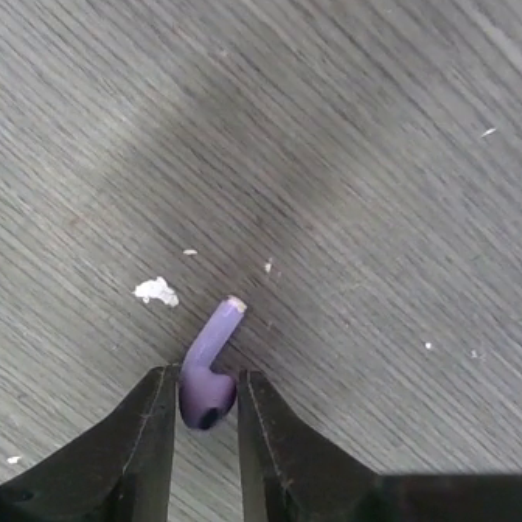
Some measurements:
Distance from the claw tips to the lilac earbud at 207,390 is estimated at 0.3 cm.
